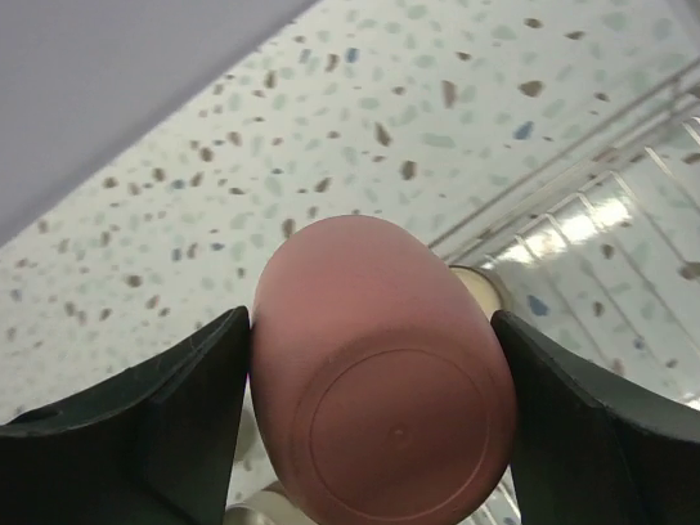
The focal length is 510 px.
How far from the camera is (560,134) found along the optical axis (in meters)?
0.429

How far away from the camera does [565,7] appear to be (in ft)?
1.411

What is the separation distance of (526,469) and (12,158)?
2.143 ft

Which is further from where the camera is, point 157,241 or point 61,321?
point 61,321

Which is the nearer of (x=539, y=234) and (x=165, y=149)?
(x=539, y=234)

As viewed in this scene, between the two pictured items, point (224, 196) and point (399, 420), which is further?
point (224, 196)

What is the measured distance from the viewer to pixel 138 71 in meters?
0.534

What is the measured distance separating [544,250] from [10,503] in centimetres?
42.8

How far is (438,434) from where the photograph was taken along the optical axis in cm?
10.4

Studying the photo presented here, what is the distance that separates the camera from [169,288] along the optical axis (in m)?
0.594

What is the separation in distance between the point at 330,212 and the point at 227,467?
0.401m

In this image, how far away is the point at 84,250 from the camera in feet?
2.133

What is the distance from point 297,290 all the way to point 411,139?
1.269 feet

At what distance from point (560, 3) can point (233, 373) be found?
1.476 feet

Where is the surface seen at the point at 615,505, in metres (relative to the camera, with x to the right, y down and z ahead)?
(0.036, 0.033, 0.067)

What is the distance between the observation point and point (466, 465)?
0.105 m

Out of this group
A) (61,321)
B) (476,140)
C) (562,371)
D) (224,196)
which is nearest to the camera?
(562,371)

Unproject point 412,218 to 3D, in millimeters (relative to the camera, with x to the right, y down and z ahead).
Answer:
(60, -42, 480)

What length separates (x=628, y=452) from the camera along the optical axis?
63 mm

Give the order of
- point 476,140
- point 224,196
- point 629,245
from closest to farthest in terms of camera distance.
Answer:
point 629,245, point 476,140, point 224,196

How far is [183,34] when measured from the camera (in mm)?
509

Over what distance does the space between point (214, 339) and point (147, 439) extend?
0.037m

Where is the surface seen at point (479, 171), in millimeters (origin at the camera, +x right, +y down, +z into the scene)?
(118, -83, 456)
